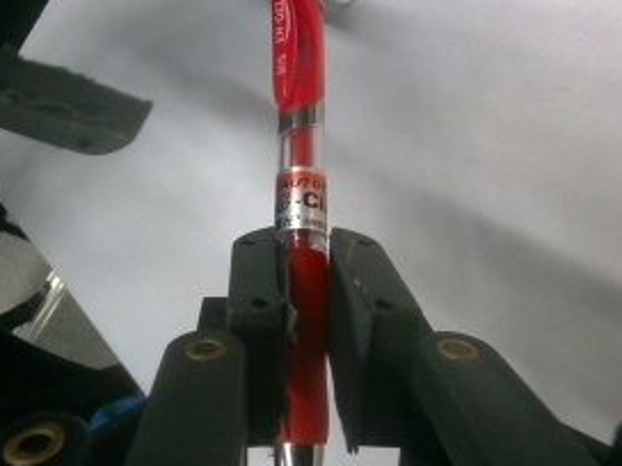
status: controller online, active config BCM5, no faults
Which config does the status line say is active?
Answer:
The active config is BCM5.
what depth is the point at <40, 270> at
I need it in centimeters.
Answer:
~134.1 cm
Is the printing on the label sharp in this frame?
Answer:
Not very, the image is a bit soft and grainy, so the smaller print is hard to read.
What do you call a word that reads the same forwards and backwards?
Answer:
A palindrome
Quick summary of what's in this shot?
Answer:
A dark two-jaw gripper is closed around a red pen with a clear section and a label, above a pale surface.
